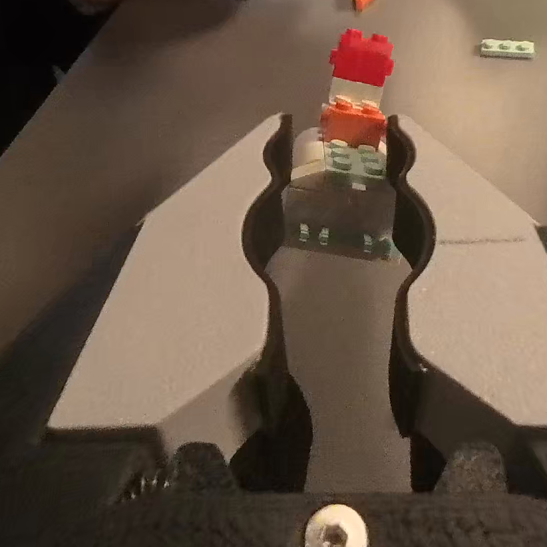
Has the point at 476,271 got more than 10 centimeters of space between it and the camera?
no

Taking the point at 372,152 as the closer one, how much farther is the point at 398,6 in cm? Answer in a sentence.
That's about 11.8 centimeters.

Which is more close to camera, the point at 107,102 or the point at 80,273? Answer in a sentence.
The point at 80,273 is in front.

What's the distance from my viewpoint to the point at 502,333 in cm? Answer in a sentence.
It's 7.5 centimeters away.

